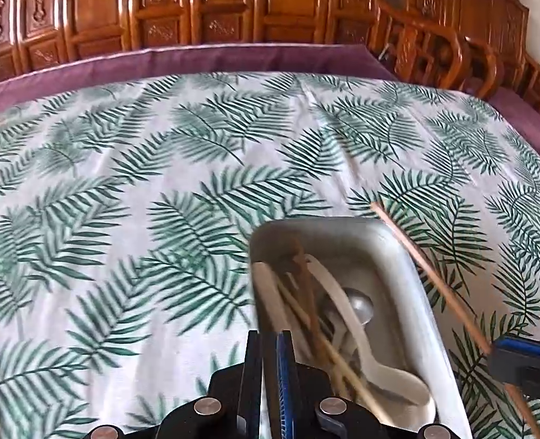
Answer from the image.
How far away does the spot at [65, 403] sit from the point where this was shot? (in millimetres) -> 185 millimetres
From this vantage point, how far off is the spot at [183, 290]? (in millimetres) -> 263 millimetres
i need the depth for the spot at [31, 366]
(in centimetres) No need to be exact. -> 20 centimetres
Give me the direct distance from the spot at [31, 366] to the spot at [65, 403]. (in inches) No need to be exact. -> 2 inches
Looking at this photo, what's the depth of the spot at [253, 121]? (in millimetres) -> 454 millimetres
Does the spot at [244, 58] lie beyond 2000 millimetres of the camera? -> No
